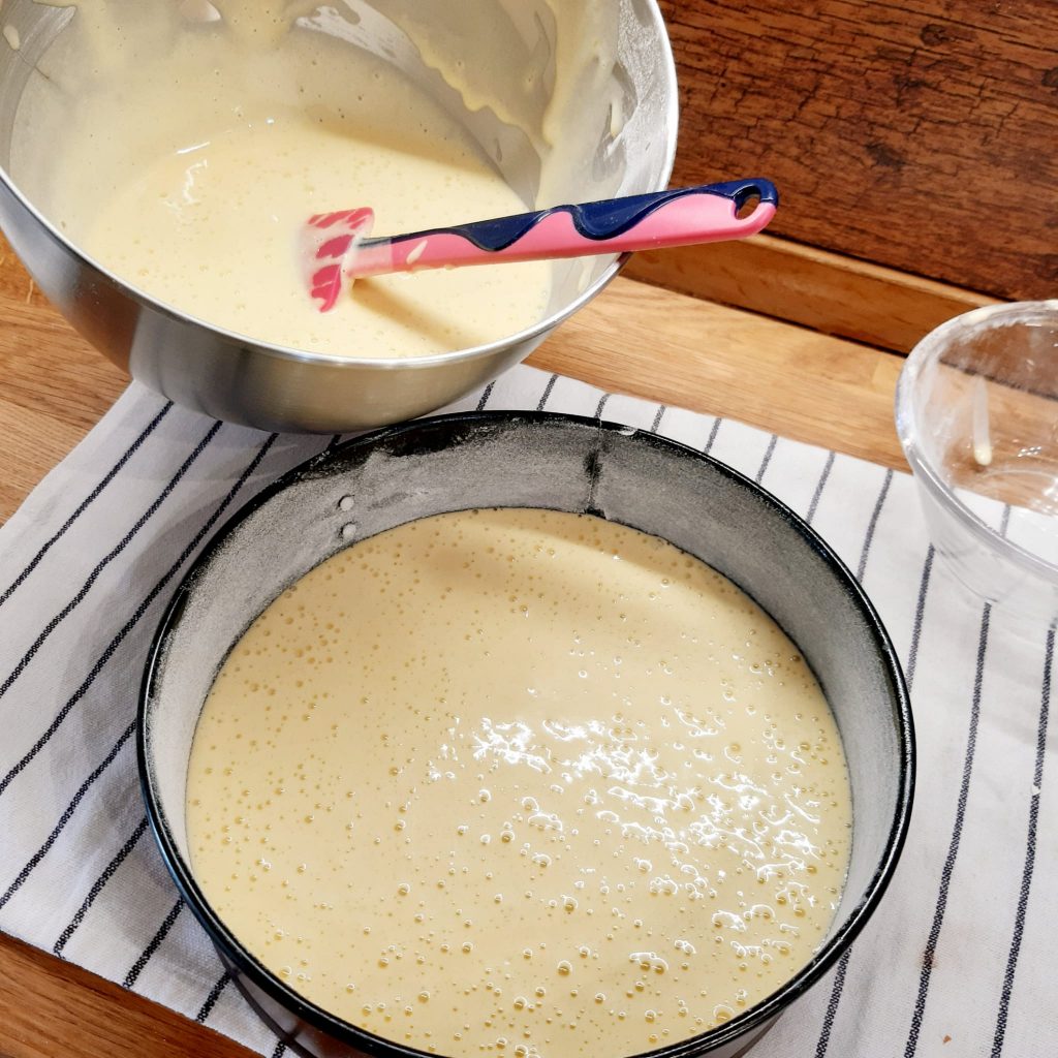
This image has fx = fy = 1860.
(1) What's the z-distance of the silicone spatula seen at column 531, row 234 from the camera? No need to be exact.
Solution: Close to 73 centimetres.
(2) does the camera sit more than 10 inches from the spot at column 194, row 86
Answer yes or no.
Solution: Yes.
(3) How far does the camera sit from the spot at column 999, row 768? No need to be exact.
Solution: About 79 centimetres.
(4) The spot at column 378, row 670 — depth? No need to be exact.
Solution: Maybe 77 centimetres.
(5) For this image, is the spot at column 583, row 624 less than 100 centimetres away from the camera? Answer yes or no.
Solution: Yes.
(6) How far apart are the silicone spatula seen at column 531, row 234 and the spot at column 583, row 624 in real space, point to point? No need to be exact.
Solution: Just about 17 centimetres.
